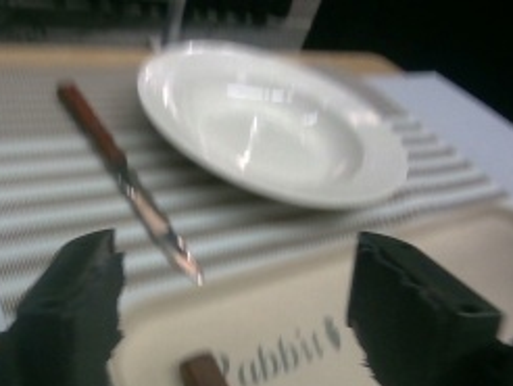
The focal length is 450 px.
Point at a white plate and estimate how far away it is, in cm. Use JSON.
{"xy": [259, 119], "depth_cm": 38.9}
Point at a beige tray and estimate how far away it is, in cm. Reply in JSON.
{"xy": [259, 318], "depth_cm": 24.3}
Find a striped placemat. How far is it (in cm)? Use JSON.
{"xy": [44, 197], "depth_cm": 27.1}
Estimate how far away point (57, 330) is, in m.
0.07
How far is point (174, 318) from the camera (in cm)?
22.9
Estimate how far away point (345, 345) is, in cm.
24.5
